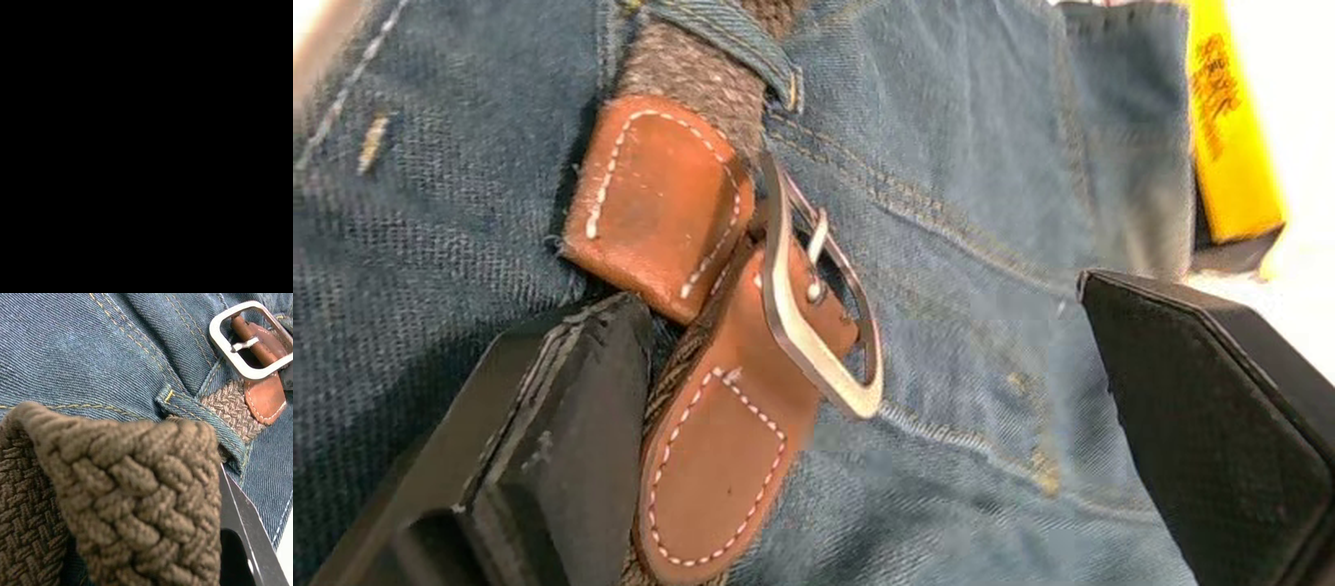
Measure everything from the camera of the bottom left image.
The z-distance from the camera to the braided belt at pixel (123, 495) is 5 cm.
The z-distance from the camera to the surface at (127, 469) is 5 cm.
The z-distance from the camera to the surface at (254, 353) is 13 cm.
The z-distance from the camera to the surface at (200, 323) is 13 cm.
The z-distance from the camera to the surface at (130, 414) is 10 cm.
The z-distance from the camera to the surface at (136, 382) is 11 cm.
